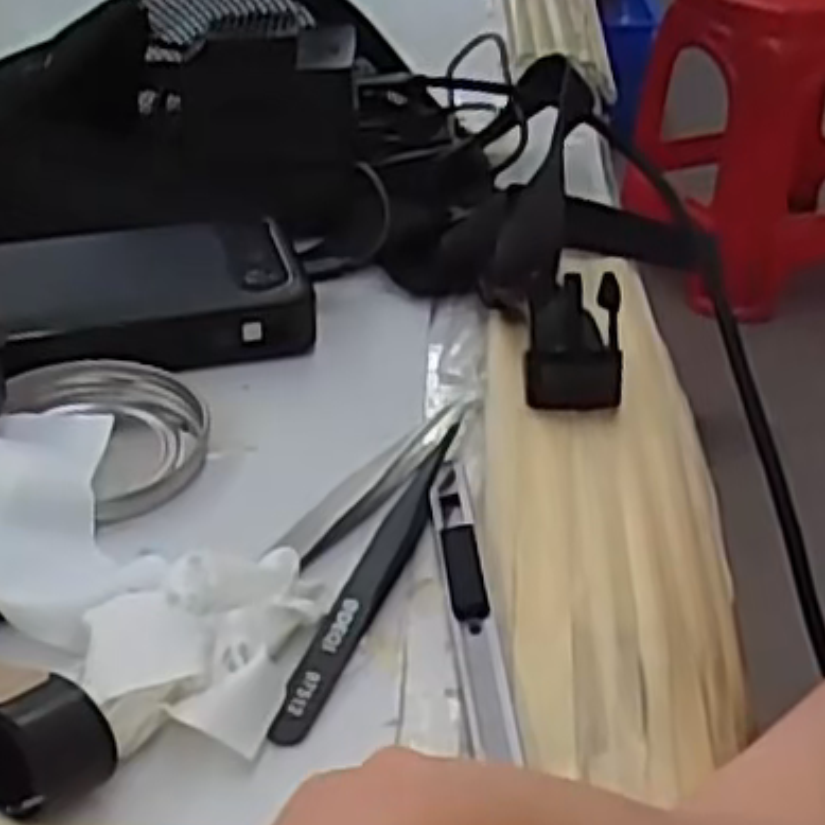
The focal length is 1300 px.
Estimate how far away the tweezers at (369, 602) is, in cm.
35.3
